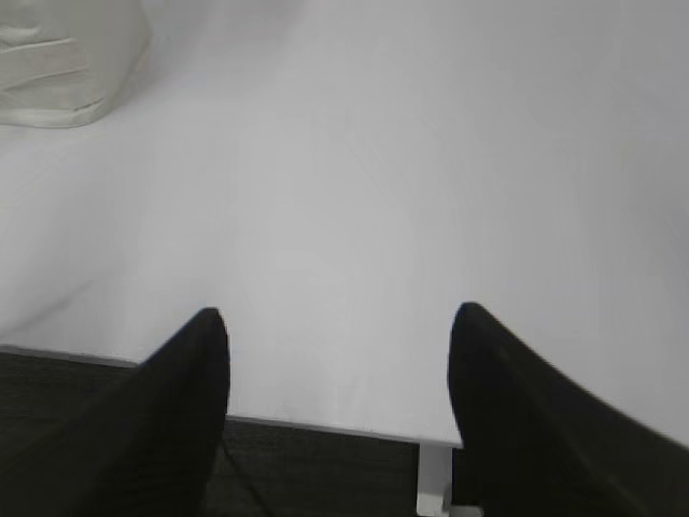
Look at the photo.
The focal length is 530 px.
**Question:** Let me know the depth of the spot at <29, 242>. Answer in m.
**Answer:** About 0.358 m

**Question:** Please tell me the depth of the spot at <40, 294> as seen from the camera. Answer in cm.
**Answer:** About 33.7 cm

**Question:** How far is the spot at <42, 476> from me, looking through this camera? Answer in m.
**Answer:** About 0.062 m

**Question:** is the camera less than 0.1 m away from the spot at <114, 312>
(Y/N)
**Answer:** N

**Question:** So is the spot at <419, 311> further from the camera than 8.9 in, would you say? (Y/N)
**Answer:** Y

